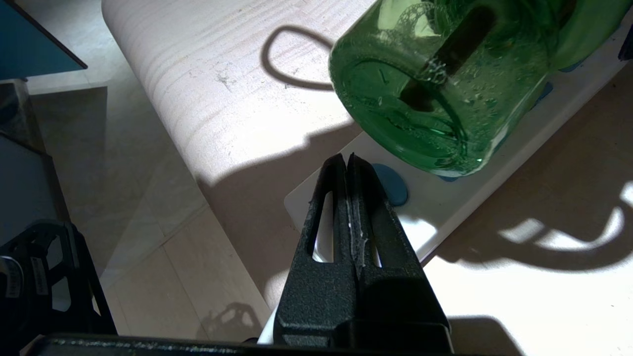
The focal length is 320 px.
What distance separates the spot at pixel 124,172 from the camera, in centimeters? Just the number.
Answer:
101.7
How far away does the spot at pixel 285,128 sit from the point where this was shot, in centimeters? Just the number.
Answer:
19.7
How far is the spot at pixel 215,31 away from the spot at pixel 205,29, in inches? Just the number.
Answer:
0.4
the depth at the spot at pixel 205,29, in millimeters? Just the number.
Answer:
243
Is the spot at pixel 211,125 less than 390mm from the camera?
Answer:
Yes
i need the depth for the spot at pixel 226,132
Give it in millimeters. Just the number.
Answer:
205
